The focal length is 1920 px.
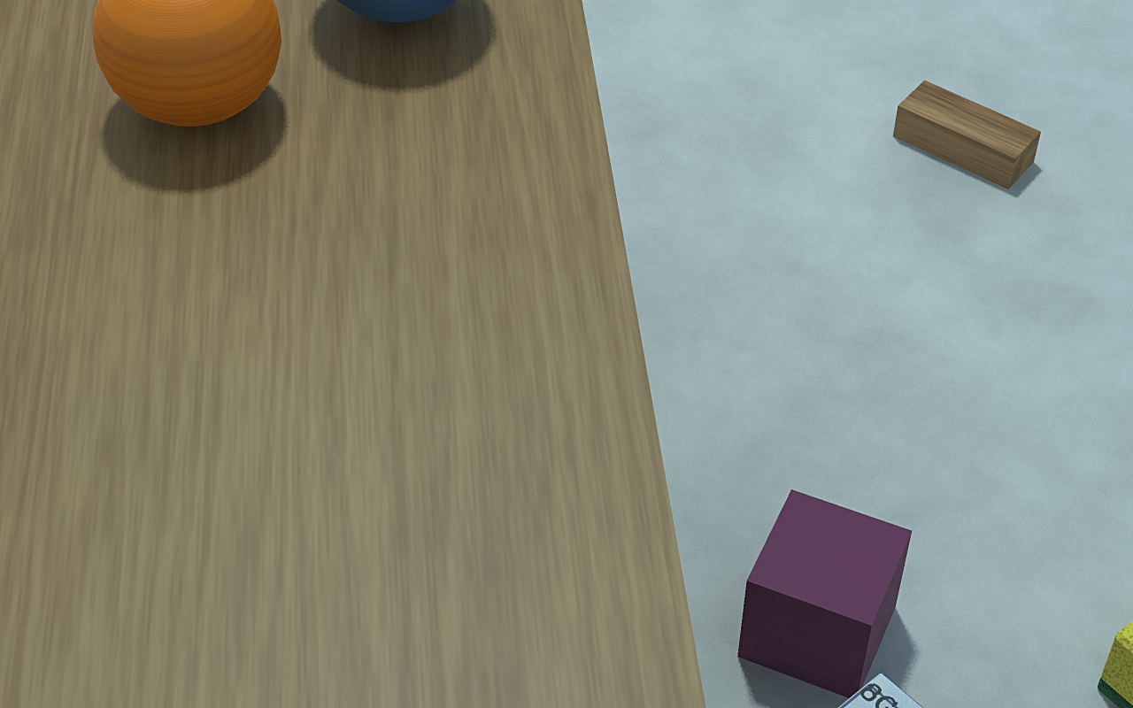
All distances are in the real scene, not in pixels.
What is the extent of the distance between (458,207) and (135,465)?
14.0 cm

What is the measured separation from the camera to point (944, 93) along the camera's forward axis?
3.149 ft

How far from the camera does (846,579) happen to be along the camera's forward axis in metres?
0.712

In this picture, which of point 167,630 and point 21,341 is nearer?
point 167,630

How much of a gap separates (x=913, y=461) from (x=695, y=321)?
122mm

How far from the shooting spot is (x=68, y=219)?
61.6 cm

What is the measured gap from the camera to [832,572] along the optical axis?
28.13 inches

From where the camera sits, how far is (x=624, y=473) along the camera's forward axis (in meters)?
0.543

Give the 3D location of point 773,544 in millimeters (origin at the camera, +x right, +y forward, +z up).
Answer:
(78, 723, -72)

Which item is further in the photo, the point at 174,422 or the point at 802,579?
the point at 802,579

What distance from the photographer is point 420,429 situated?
554 millimetres

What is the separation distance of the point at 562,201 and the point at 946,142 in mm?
379

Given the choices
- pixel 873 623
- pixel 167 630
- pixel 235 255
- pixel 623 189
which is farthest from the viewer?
pixel 623 189

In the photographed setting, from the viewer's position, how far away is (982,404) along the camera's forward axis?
2.755 ft

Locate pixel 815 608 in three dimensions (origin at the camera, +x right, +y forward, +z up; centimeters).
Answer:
(9.2, 70.5, -9.4)

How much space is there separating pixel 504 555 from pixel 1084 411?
399 millimetres

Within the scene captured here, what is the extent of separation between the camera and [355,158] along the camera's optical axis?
63.7 cm
